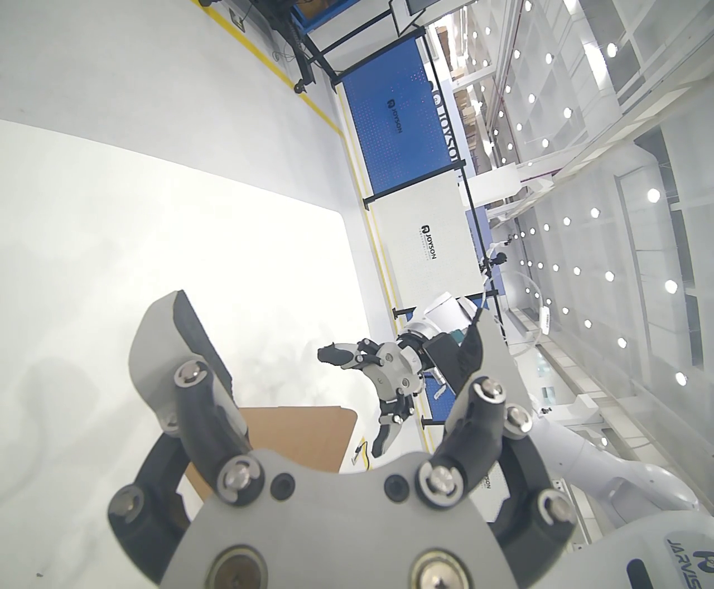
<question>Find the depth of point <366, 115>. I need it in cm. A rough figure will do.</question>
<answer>It's roughly 310 cm from the lens.</answer>
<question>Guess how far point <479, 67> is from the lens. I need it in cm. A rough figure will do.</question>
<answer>Roughly 466 cm from the viewpoint.</answer>
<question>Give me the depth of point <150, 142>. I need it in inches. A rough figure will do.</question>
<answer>Estimated at 37 in.</answer>
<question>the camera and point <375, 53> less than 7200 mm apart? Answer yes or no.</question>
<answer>Yes</answer>
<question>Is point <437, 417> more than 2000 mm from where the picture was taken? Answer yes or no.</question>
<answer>Yes</answer>
